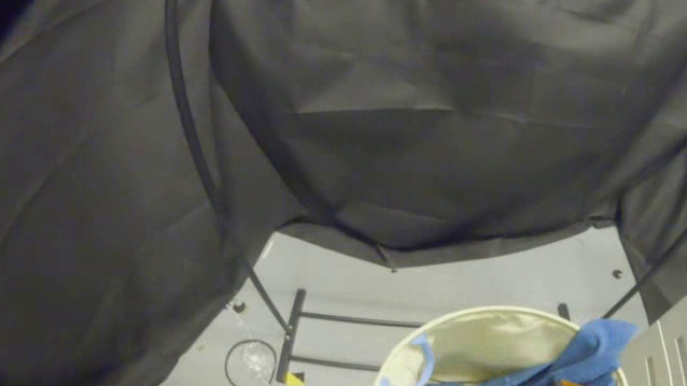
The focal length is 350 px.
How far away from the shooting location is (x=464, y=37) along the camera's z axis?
30.68 inches

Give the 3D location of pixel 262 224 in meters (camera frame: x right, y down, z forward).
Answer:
(-0.295, 0.118, 1.199)

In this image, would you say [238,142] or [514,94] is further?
[238,142]

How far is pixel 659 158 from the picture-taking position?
33.41 inches

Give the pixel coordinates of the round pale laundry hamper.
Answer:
[499, 327]

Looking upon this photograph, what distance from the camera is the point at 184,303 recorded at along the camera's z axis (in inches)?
36.19

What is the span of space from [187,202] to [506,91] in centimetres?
94.9

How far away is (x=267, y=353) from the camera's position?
34.17 inches

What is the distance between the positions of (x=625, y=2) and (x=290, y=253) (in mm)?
1431

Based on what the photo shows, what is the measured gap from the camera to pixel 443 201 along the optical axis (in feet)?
3.552

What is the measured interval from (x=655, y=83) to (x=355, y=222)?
3.784 ft

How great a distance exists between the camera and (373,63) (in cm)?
86.7

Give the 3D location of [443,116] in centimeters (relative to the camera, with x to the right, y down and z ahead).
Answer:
(26.8, -24.8, 91.6)

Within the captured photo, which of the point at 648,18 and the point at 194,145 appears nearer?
the point at 194,145

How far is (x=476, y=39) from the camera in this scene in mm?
776

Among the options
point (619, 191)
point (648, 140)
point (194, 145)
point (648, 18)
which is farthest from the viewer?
point (619, 191)

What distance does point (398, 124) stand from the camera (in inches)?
37.44

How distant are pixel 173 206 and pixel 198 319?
39.3cm
